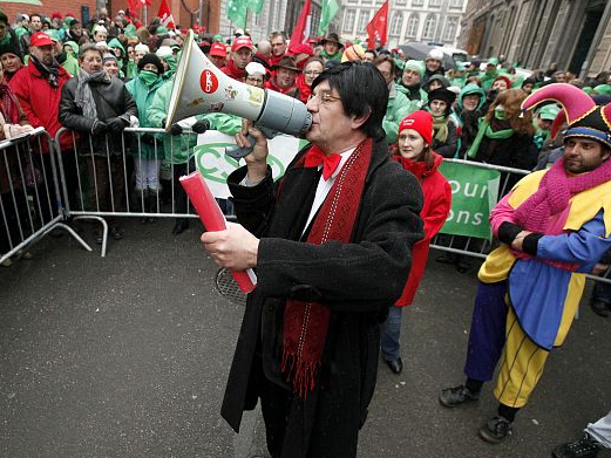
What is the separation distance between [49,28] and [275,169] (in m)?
11.0

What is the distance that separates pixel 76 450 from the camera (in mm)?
2330

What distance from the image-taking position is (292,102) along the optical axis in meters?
1.54

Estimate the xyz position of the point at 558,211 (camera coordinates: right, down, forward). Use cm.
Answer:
(139, -9, 261)

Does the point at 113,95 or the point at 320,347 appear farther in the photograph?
the point at 113,95

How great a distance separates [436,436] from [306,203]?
211 centimetres

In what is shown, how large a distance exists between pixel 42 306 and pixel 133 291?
765 millimetres

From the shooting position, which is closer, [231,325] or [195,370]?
[195,370]

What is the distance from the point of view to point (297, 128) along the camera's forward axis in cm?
156

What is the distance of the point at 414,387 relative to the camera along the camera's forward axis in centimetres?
333

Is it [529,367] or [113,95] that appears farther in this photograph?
[113,95]

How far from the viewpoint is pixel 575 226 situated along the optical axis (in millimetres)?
2483

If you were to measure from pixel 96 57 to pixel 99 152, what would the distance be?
3.61 feet

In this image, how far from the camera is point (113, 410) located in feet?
8.63

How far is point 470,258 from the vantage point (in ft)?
18.0

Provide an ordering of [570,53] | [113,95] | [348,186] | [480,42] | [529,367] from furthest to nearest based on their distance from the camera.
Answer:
[480,42] → [570,53] → [113,95] → [529,367] → [348,186]

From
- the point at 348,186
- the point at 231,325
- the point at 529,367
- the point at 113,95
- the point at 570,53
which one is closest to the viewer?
the point at 348,186

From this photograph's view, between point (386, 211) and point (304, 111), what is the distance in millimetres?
462

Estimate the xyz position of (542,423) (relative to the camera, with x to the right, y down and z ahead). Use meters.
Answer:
(1.64, 1.37, 3.21)

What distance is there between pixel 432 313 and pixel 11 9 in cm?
1588

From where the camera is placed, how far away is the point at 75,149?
4.33 metres

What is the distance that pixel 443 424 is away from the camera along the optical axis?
9.95 feet

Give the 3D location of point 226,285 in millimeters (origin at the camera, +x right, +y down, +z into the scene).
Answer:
(-745, 528, 3971)
